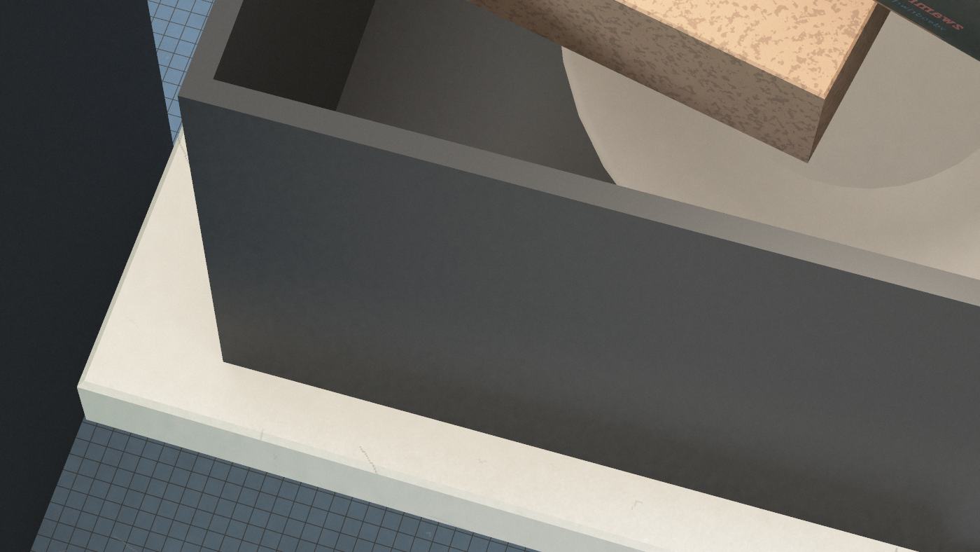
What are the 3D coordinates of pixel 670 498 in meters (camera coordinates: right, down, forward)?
(0.056, 0.069, 0.877)

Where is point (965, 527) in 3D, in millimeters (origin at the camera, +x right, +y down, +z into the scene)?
(142, 75, 844)

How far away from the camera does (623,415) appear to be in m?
0.844

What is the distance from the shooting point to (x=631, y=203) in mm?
731

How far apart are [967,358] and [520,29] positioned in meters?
0.254

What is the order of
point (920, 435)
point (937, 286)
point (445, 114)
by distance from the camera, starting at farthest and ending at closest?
point (445, 114)
point (920, 435)
point (937, 286)

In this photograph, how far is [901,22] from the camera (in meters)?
0.878

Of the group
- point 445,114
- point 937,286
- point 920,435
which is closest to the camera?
point 937,286

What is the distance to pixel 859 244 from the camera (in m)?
0.867

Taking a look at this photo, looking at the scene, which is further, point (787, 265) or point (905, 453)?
point (905, 453)

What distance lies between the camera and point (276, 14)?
0.802 m

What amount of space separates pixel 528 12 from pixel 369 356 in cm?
12.2

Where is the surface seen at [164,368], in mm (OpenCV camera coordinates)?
(-103, 29, 894)

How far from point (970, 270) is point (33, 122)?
0.859m

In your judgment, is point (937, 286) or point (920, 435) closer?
point (937, 286)

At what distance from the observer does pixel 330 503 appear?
74.38 inches

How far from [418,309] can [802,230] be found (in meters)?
0.128

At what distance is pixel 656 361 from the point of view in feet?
2.635

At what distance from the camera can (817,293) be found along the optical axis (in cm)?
73.8

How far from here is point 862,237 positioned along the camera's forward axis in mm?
868

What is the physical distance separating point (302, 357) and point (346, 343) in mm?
25

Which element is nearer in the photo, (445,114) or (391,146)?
(391,146)

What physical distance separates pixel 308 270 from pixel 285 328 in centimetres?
4.7
